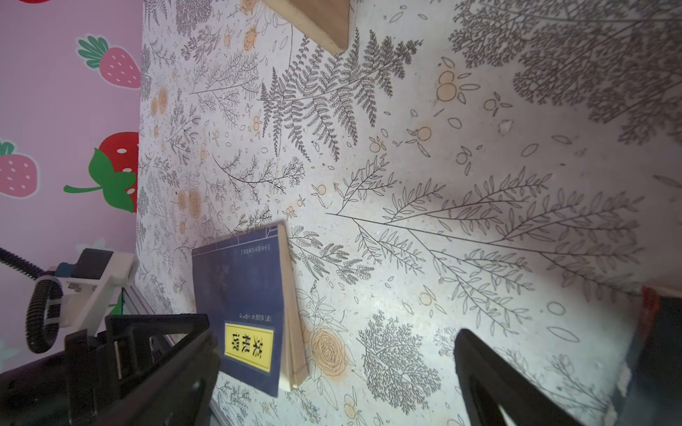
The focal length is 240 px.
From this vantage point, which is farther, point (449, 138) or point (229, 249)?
point (229, 249)

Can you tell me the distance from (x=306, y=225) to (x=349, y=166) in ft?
0.208

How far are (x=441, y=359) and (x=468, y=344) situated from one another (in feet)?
0.252

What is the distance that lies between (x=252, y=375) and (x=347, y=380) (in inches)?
4.07

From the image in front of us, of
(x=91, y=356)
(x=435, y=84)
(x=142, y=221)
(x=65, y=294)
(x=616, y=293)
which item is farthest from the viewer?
(x=142, y=221)

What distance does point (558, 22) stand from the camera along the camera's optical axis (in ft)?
0.370

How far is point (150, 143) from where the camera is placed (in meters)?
0.422

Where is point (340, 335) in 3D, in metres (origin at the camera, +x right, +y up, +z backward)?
(-0.001, -0.093, -0.196)

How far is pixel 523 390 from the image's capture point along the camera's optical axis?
0.218ft

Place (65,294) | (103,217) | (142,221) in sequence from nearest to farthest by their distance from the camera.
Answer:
1. (65,294)
2. (142,221)
3. (103,217)

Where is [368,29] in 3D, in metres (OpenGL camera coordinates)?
(0.019, 0.121, -0.168)

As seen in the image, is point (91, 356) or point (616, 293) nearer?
point (616, 293)

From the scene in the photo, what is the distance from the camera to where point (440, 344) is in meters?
0.152

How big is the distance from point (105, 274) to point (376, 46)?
0.963 feet

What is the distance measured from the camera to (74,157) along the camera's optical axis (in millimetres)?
440

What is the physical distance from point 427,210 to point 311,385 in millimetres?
181

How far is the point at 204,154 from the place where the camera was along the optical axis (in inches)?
12.18

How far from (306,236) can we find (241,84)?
6.85 inches

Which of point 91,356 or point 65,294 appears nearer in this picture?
point 91,356

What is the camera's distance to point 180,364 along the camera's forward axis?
0.248 feet

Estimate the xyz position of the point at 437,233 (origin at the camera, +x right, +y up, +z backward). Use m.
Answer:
(0.059, -0.012, -0.149)

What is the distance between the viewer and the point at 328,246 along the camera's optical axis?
7.83 inches

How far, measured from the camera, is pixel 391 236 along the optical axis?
0.546ft
